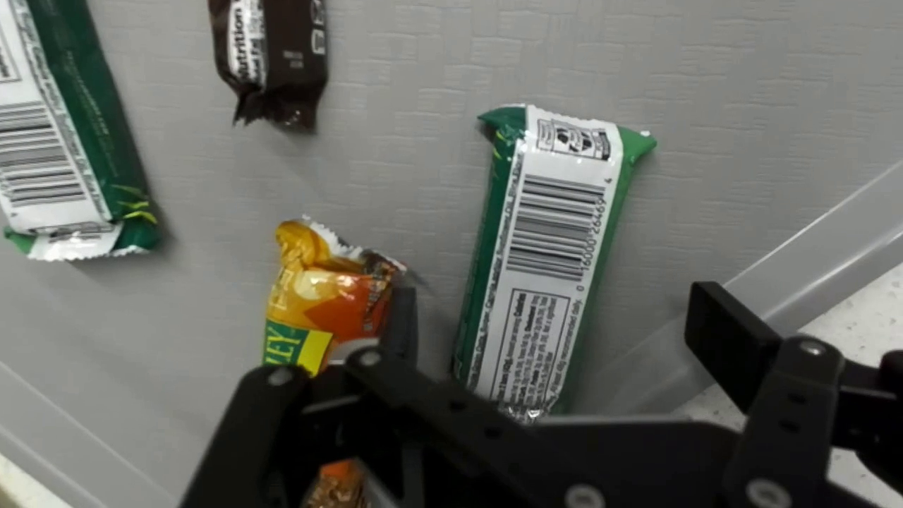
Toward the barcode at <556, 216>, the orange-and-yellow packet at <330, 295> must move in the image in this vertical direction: up.
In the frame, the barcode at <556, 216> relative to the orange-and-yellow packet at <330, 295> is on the right.
